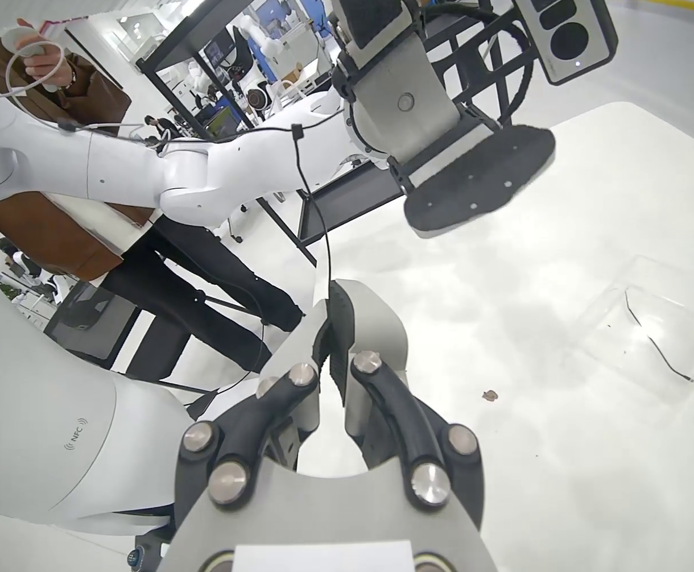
Find the distance between pixel (606, 305) and pixel (131, 146). I need it in inches. Digits only. -> 23.5
Tell me how far into the scene pixel (562, 149) sits, measured from the camera. I need it in inches. Digits only. -> 16.2
Pixel (164, 56) to pixel (600, 516), how far in inches? Digits only. -> 40.6
Pick the farther one: pixel (606, 305) or pixel (549, 91). -> pixel (549, 91)
What's the 3D distance pixel (567, 398) to pixel (562, 149) in inches? Digits only. -> 14.8
depth check: pixel (567, 398) beyond pixel (131, 146)? (Y/N) -> N
In terms of distance from the camera, does pixel (164, 56) exceed pixel (600, 516)? (Y/N) -> Y
